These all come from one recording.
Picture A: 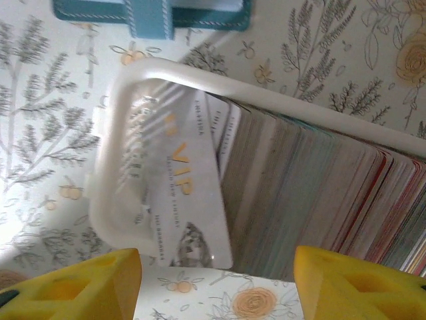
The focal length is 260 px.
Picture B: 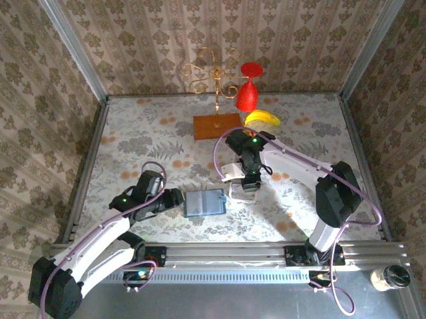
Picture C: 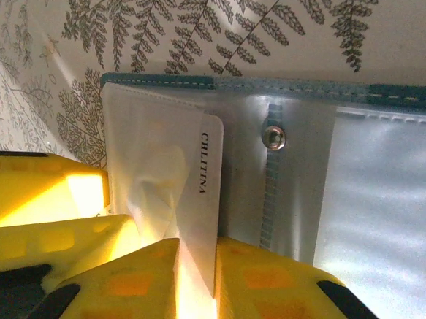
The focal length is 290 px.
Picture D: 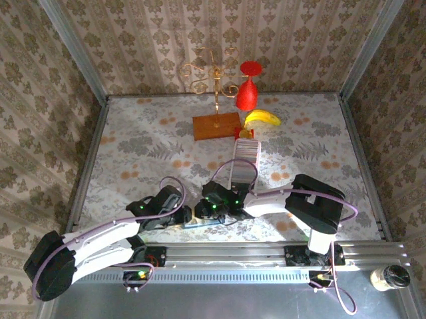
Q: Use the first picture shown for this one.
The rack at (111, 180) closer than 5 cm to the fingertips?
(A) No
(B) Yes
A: A
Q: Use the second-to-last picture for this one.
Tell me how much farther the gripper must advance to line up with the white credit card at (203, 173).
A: 0.8 cm.
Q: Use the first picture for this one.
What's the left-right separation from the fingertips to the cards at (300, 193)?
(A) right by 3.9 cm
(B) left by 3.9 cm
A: A
